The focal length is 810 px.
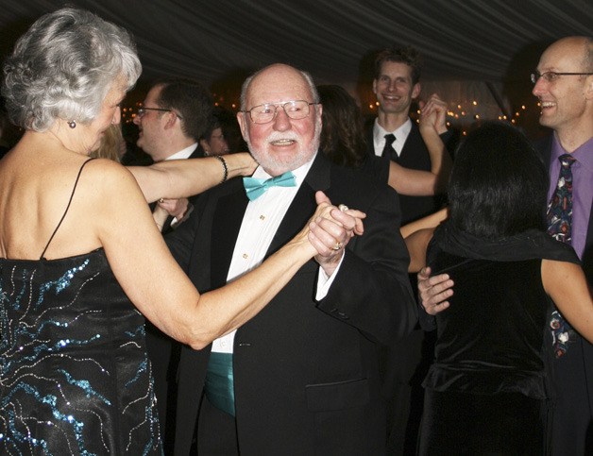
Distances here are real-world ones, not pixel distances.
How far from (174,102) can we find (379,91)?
1.33m

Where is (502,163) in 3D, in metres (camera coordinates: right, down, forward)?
(0.64, -0.20, 2.50)

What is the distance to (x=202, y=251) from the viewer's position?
2.69 metres

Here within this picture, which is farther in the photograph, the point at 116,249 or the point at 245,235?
the point at 245,235

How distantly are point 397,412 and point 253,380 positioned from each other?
77.2 inches

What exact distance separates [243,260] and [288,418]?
52 cm

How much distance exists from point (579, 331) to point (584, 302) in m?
0.12

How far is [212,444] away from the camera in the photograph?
2.53 m

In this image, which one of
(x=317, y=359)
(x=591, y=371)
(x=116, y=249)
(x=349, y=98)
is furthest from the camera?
(x=349, y=98)

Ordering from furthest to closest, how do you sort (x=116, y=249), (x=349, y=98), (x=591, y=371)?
(x=349, y=98) > (x=591, y=371) > (x=116, y=249)

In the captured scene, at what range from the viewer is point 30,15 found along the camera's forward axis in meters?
7.15

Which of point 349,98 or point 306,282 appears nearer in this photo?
point 306,282

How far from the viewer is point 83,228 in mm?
1920

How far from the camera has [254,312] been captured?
2.07 meters

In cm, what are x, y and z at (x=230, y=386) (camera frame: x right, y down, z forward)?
(-20, 49, 248)

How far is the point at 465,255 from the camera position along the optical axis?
2521mm

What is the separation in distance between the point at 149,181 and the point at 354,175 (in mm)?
662

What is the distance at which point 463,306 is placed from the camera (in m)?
2.51

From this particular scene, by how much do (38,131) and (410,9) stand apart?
4262mm

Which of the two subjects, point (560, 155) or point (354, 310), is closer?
point (354, 310)

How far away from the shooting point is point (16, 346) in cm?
201

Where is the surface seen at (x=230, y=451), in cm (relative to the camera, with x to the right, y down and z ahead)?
(-20, 69, 251)

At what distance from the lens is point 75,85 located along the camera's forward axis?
1.95 meters
